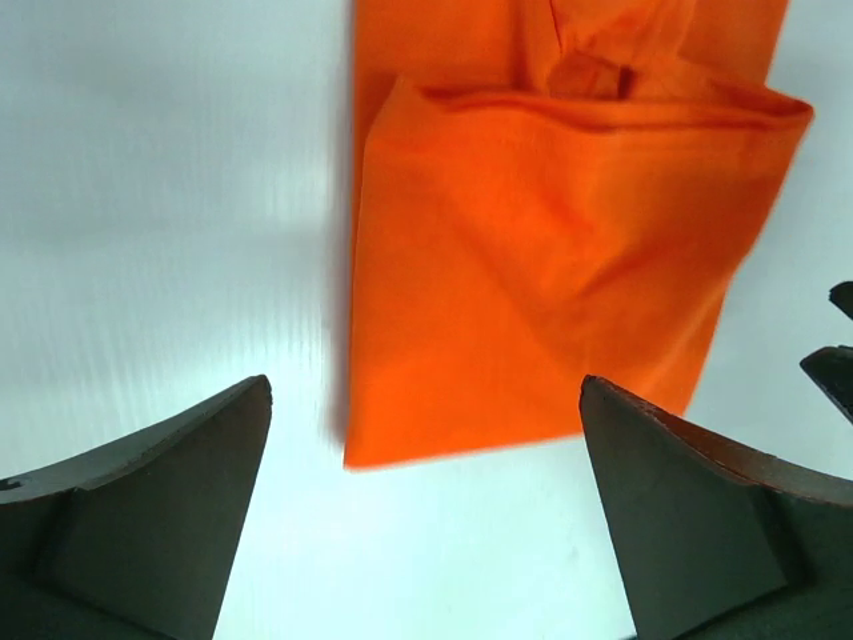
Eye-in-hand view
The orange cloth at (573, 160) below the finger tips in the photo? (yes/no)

No

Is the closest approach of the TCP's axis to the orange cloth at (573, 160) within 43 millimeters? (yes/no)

No

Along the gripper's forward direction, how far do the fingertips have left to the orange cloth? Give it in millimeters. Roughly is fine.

Approx. 125 millimeters

